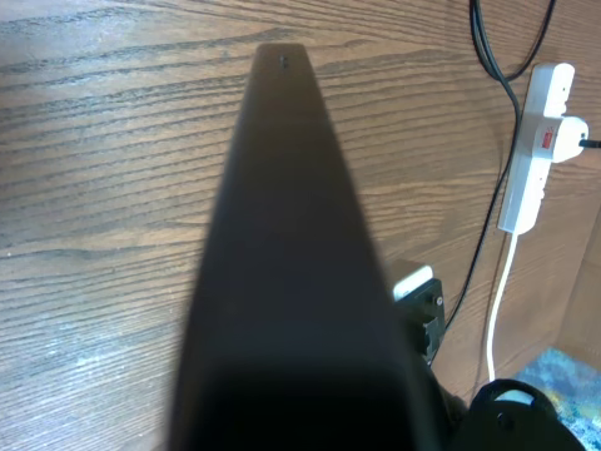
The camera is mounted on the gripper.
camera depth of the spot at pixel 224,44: 24.3 centimetres.
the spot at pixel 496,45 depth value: 41.8 centimetres.
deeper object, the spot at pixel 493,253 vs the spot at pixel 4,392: The spot at pixel 493,253.
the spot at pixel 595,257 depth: 82.1 centimetres.
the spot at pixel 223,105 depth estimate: 25.5 centimetres.
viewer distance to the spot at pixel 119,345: 26.0 centimetres.
